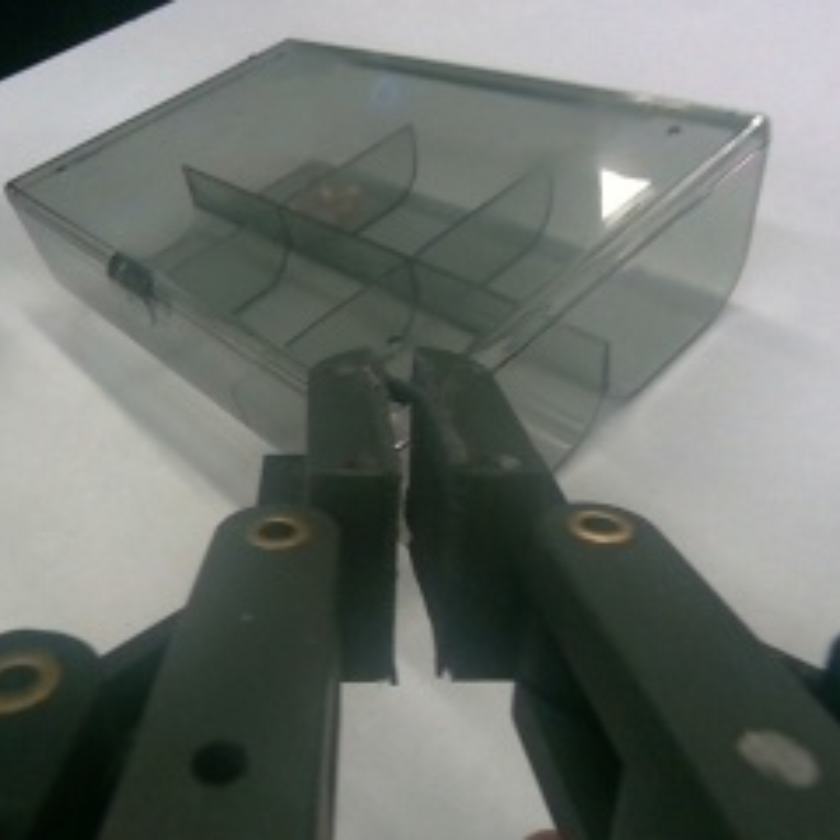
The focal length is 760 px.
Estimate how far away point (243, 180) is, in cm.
29.3
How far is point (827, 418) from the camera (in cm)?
16.9
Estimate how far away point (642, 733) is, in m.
0.051
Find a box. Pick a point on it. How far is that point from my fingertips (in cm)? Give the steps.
Where the fingertips would meet: at (398, 464), depth ~ 11.2 cm
Box: at (362, 201), depth ~ 26.2 cm
Ahead = object depth - fingertip depth = 26.2 - 11.2 = 15.0 cm
Right of the fingertips ~ -0.1 cm
Down from the fingertips ~ -8.2 cm
Total distance = sqrt(ahead**2 + right**2 + down**2) = sqrt(15.0**2 + (-0.1)**2 + (-8.2)**2) = 17.1 cm
